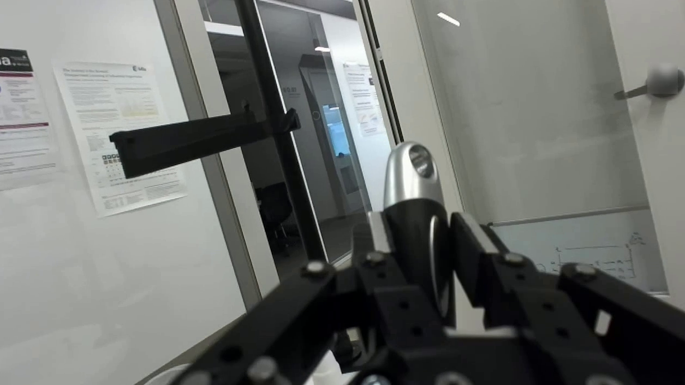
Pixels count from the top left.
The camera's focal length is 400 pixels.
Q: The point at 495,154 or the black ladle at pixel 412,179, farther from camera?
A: The point at 495,154.
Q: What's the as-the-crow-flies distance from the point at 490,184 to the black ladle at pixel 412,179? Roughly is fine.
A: 1.6 metres.
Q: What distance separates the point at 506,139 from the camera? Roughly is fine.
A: 1.5 metres.
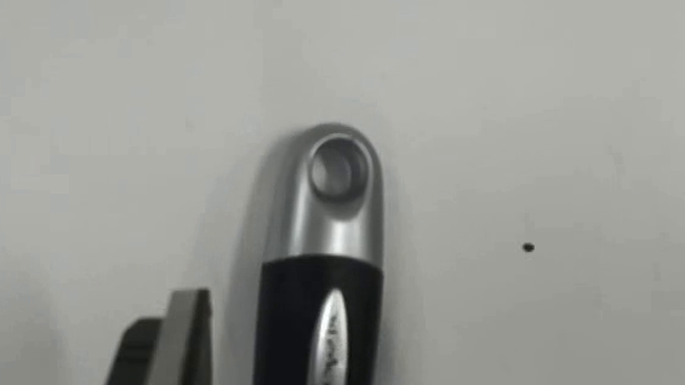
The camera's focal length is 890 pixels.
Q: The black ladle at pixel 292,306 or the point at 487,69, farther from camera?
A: The point at 487,69.
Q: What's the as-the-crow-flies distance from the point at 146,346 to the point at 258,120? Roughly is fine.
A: 0.1 metres.
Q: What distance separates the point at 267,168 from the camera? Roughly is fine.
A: 0.2 metres.
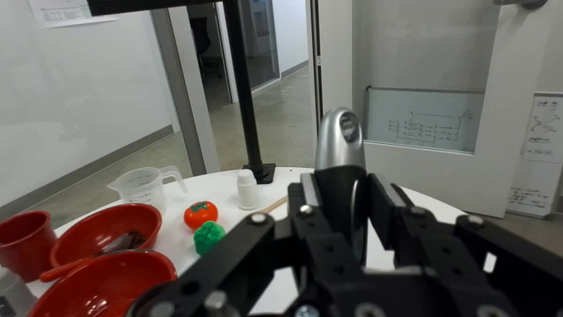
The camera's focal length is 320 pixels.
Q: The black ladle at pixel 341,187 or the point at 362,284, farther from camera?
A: The black ladle at pixel 341,187.
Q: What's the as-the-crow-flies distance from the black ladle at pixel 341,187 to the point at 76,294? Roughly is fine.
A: 0.4 metres.
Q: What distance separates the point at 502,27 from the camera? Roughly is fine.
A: 1.3 metres.
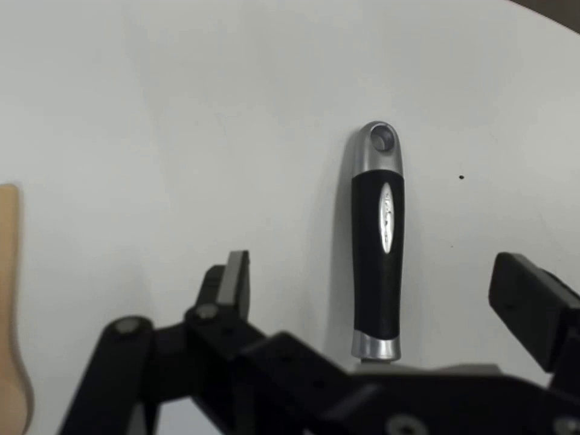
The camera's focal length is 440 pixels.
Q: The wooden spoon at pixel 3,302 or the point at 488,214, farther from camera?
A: The point at 488,214.
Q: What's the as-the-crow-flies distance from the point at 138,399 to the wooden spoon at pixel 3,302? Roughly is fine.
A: 0.2 metres.
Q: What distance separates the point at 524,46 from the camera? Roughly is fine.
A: 0.3 metres.
